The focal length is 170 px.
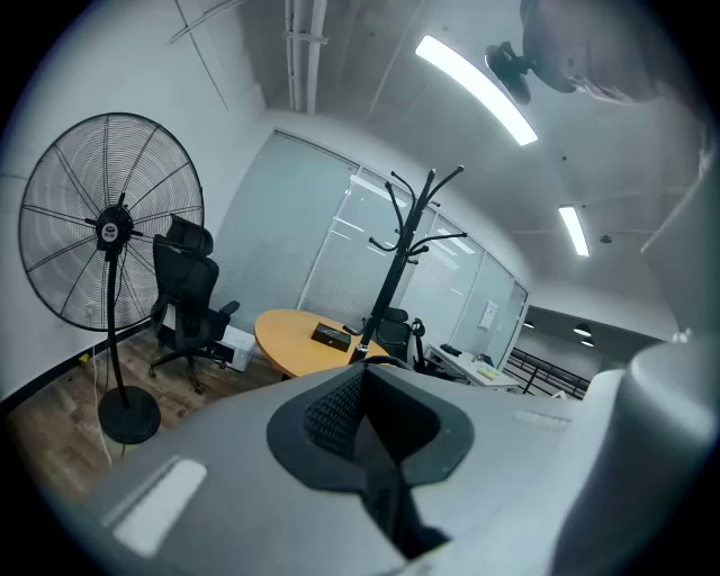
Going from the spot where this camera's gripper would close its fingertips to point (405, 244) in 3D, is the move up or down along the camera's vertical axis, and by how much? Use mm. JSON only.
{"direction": "up", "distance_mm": 195}

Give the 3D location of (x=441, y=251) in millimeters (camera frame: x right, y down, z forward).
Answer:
(1011, -431, 2032)

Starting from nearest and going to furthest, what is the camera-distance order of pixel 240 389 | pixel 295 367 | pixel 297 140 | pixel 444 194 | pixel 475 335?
pixel 295 367
pixel 240 389
pixel 297 140
pixel 444 194
pixel 475 335

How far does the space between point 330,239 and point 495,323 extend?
3.093 meters

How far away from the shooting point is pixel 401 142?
66.85 inches

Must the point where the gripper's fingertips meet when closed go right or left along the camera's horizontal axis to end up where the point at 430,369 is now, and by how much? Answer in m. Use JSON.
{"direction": "right", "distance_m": 0.657}

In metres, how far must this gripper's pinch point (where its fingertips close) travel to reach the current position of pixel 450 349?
2.381

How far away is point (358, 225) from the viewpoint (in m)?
1.724

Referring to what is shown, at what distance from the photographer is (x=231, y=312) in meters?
1.033

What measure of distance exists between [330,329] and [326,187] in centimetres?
139.5

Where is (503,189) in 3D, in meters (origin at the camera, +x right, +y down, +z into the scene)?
(2.119, -1.439, 1.913)

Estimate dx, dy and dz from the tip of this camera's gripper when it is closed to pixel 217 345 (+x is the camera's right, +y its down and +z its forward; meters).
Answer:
(-1.242, 0.467, 1.036)

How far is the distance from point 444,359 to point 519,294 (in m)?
2.499

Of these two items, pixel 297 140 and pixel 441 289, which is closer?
pixel 297 140

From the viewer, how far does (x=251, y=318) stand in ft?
5.070

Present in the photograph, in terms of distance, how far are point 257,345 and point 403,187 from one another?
231.8 centimetres

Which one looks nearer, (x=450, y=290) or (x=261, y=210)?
(x=261, y=210)

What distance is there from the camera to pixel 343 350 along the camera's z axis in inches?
39.64

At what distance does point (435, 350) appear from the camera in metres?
1.987

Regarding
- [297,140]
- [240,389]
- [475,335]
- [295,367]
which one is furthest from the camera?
[475,335]

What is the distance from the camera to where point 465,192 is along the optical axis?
205.1 cm

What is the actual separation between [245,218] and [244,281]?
0.624 meters

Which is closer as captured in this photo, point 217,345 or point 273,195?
point 217,345

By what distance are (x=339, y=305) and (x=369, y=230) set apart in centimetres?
86.7

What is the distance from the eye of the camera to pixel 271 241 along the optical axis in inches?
59.68

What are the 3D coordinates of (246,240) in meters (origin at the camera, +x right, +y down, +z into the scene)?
(-1.126, -0.440, 1.445)

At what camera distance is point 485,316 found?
244.1 cm
